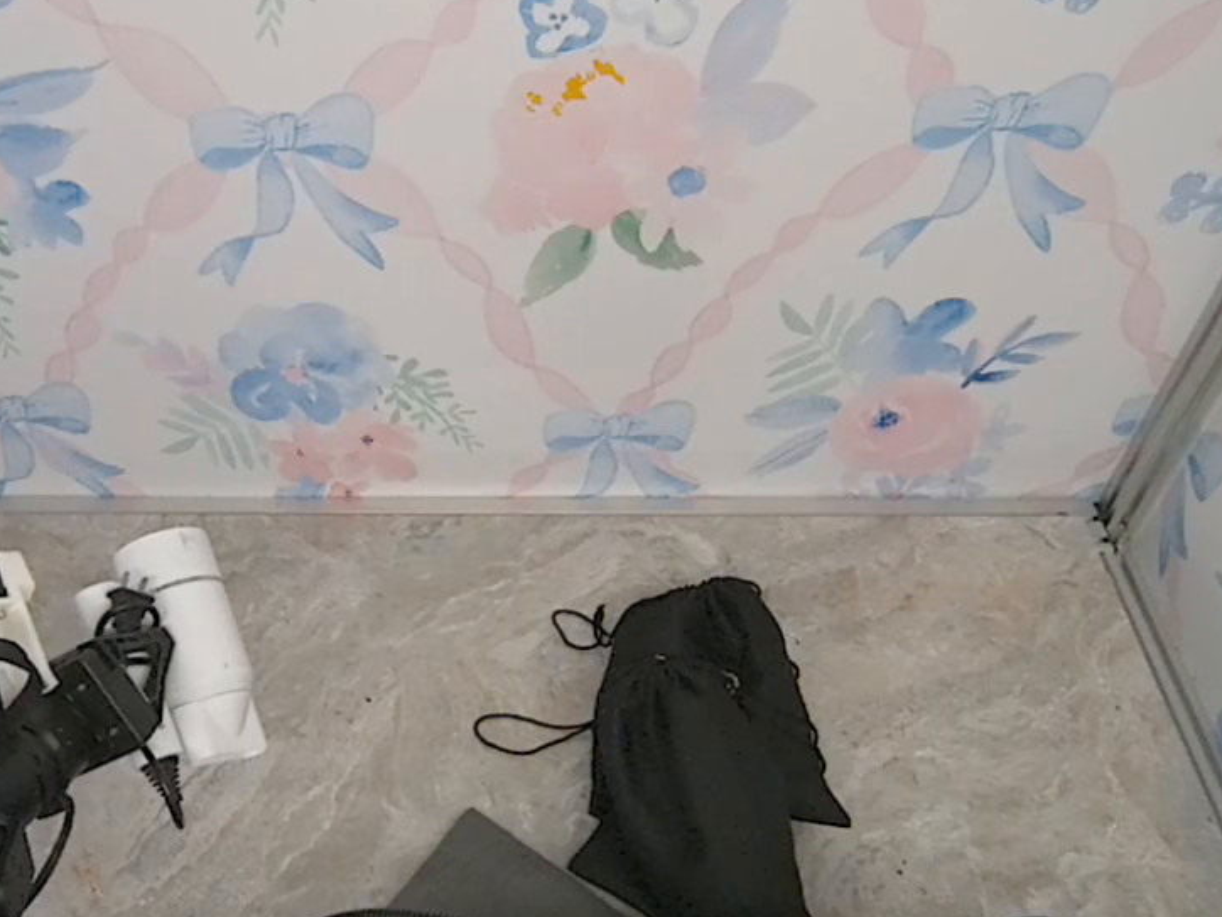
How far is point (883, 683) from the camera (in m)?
1.106
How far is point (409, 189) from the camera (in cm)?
101.1
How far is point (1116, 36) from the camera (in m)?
0.914
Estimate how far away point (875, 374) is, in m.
1.150
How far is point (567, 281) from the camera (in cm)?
107.4
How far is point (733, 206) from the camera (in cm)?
102.0
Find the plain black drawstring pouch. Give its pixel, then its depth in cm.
(741, 642), 102.6 cm
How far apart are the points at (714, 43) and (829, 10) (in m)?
0.082
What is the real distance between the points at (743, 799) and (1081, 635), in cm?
43.2
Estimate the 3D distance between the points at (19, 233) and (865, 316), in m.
0.722
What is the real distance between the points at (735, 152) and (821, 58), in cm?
8.9
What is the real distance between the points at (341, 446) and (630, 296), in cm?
30.7
